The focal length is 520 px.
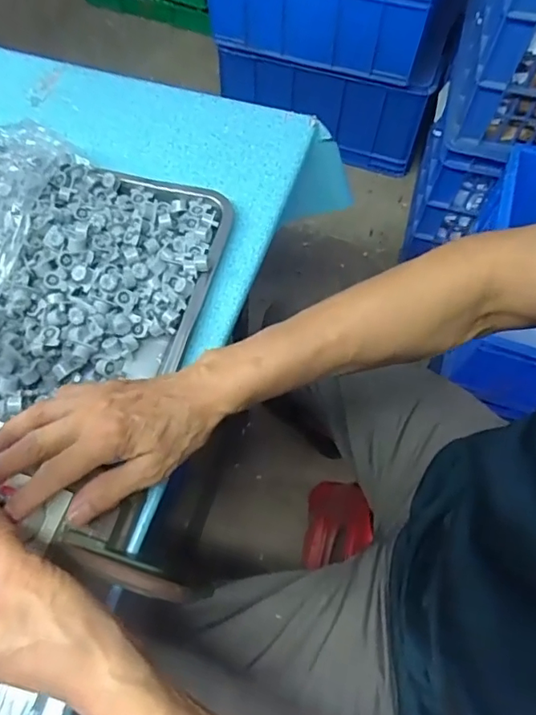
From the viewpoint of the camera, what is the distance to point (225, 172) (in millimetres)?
546

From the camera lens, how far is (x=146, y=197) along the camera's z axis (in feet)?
1.709

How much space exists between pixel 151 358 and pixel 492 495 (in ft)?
0.968

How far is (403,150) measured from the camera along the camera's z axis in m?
1.406

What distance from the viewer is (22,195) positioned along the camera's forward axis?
48.2 cm

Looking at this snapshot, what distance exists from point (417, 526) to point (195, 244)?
0.328 m

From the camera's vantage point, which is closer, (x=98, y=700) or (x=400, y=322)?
(x=98, y=700)

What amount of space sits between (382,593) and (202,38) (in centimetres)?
179.0

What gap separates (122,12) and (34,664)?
1.990 meters

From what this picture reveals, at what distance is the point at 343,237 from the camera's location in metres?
1.362

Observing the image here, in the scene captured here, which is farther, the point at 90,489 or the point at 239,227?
the point at 239,227

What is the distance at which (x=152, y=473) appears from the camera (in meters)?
0.368

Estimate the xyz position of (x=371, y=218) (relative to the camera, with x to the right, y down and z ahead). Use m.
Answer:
(0.271, -0.376, 1.391)

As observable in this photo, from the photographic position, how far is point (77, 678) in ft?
0.925

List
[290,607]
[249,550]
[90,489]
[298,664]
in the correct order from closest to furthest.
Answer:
[90,489] → [298,664] → [290,607] → [249,550]

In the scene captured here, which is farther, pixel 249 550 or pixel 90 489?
pixel 249 550

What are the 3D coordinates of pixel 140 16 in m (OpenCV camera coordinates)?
(-0.441, -1.172, 1.687)

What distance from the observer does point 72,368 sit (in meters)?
0.443

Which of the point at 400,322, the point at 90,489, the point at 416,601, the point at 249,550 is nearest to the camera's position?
the point at 90,489

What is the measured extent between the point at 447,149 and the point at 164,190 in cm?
70.0

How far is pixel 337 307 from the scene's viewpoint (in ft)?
1.334

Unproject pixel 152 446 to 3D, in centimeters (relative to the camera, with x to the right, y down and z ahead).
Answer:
(-8.1, 6.0, 36.1)

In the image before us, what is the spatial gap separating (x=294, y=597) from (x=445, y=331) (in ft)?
1.096
